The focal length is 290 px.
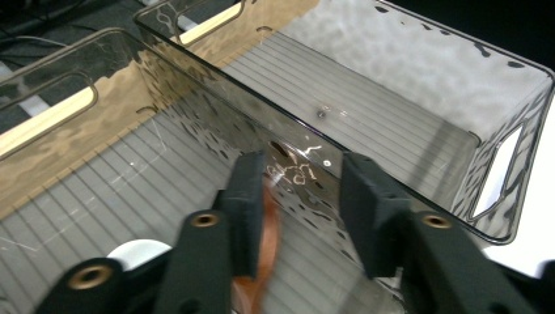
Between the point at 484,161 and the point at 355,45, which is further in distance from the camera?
the point at 355,45

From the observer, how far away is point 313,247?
191 mm

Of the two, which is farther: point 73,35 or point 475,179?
point 73,35

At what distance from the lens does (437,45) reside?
0.743 feet

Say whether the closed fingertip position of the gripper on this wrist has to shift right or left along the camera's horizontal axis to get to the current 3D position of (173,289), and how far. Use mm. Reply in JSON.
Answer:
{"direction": "left", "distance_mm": 28}

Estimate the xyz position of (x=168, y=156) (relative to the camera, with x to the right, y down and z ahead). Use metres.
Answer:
(-0.086, -0.001, 0.223)

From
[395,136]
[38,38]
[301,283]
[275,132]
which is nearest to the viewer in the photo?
[275,132]

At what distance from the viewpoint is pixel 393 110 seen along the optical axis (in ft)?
0.867

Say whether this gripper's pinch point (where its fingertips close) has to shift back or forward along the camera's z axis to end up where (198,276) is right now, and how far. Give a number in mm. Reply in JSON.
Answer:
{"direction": "back", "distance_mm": 60}

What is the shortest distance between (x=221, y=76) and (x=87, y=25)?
155.3 cm

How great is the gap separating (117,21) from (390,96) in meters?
1.523

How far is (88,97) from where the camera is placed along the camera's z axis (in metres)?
0.202

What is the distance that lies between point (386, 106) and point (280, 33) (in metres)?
0.146

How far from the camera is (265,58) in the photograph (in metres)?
0.295

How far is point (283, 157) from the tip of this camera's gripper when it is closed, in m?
0.046

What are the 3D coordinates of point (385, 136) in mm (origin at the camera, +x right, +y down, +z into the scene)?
(94, -18, 248)

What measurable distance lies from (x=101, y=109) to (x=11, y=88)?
0.179ft

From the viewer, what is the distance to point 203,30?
0.258 m

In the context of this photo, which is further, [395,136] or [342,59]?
[342,59]

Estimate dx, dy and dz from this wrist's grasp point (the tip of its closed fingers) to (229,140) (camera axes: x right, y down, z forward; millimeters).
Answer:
(-42, -19, 78)

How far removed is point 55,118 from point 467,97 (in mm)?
315

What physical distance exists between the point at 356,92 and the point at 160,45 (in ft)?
0.582

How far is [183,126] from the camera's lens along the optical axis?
0.232 m

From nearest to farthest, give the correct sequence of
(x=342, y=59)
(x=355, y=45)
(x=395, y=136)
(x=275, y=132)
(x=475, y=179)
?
(x=275, y=132), (x=475, y=179), (x=395, y=136), (x=355, y=45), (x=342, y=59)

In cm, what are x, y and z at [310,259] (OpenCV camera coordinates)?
(2.2, 6.8, 18.7)

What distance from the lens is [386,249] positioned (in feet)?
0.252

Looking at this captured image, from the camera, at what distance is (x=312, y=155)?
14.8cm
